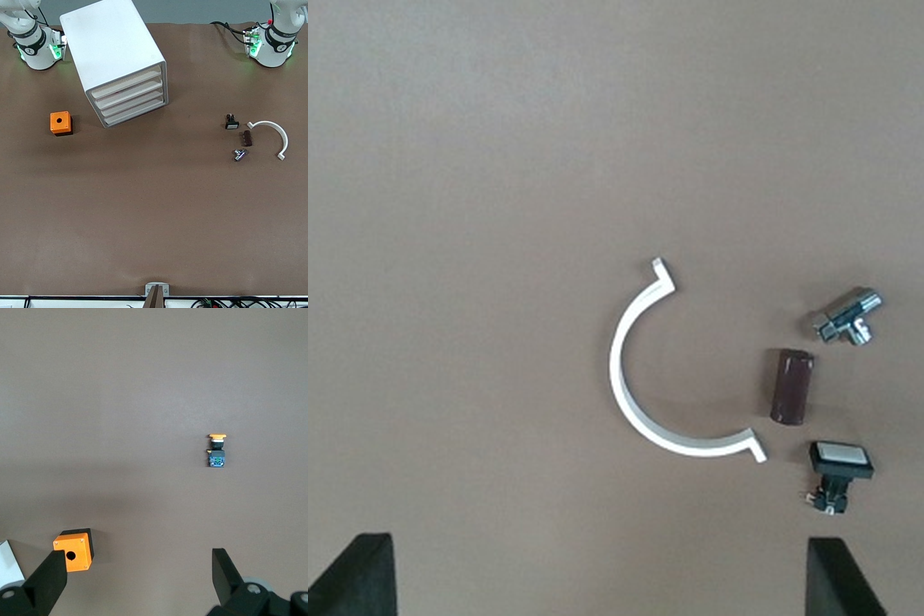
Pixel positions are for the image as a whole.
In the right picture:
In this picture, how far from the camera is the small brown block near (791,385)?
The small brown block near (791,385) has a depth from the camera of 23.3 in.
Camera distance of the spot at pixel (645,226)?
The camera's distance to the spot at pixel (645,226) comes out to 23.5 in.
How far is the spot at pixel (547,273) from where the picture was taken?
Seen from the camera, the spot at pixel (547,273) lies at a depth of 24.1 in.
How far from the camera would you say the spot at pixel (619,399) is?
Measured from the camera, the spot at pixel (619,399) is 24.0 in away.
